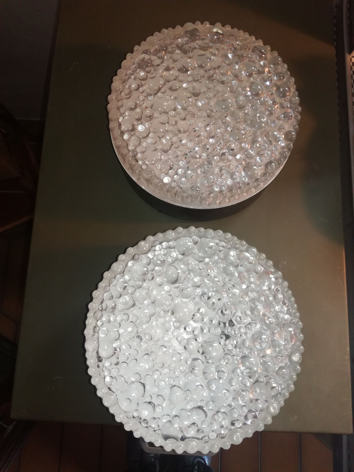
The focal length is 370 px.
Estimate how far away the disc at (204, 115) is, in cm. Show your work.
Endpoints: (107, 115), (300, 115)
Real size ≈ 31.4 cm
Apparent size = 300 - 107 = 193 px
Distance from the camera = focal length · real size / apparent size = 370 · 31.4 / 193 = 60.2 cm
